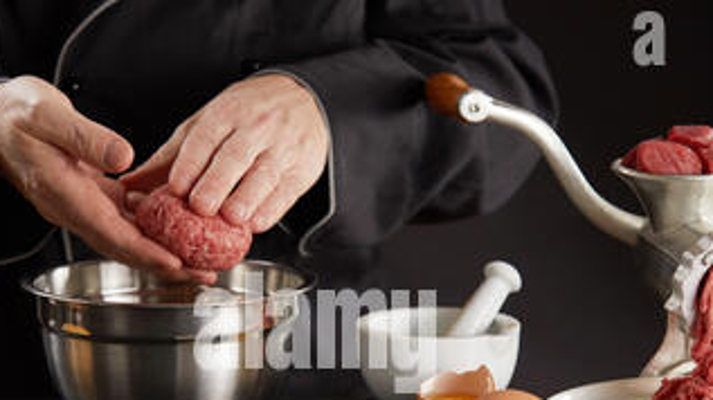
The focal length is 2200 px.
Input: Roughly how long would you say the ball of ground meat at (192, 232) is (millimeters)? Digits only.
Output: 81
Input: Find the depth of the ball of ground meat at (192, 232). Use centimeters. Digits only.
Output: 149.9
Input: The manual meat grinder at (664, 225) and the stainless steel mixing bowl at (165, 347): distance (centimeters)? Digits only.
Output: 35.9
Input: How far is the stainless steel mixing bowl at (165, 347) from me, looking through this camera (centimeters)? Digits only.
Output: 147.3
